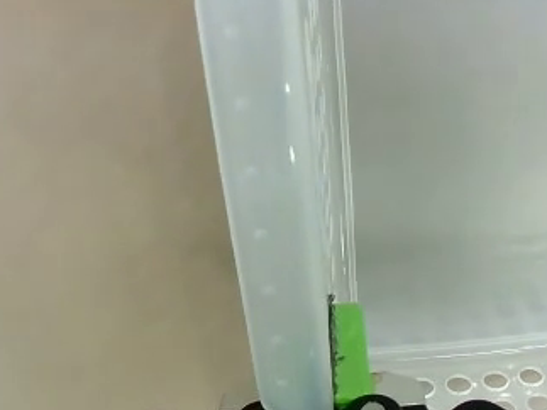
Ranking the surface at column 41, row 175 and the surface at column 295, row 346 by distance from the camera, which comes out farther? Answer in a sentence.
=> Comparing the surface at column 295, row 346 and the surface at column 41, row 175, the more distant object is the surface at column 41, row 175.
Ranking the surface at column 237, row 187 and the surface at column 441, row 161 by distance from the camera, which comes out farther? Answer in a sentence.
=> Comparing the surface at column 441, row 161 and the surface at column 237, row 187, the more distant object is the surface at column 441, row 161.
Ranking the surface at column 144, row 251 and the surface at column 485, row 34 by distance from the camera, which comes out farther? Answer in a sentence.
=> Comparing the surface at column 485, row 34 and the surface at column 144, row 251, the more distant object is the surface at column 144, row 251.
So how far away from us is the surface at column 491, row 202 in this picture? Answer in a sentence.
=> Relative to the camera, the surface at column 491, row 202 sits at a depth of 6.5 inches.
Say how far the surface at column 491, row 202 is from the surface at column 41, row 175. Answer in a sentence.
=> The distance from the surface at column 491, row 202 to the surface at column 41, row 175 is 5.2 inches.
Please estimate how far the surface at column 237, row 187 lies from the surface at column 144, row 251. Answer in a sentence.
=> The vector from the surface at column 237, row 187 to the surface at column 144, row 251 has a length of 4.1 inches.
